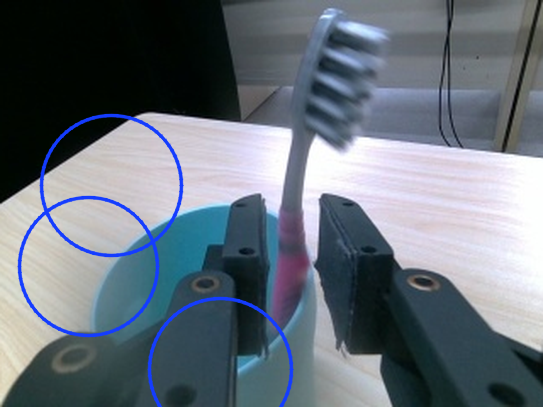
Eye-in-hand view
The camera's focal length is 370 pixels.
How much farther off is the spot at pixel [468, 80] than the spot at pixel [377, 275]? approximately 117.0 cm
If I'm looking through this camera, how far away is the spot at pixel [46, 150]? approximately 98.3 cm
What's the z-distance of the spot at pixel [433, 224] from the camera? approximately 27.6 cm
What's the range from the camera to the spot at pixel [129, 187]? approximately 40.0 cm
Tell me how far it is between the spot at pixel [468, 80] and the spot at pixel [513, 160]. approximately 110.2 cm
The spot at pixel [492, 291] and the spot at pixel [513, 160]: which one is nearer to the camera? the spot at pixel [492, 291]
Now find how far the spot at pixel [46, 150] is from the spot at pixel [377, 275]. approximately 112.0 cm
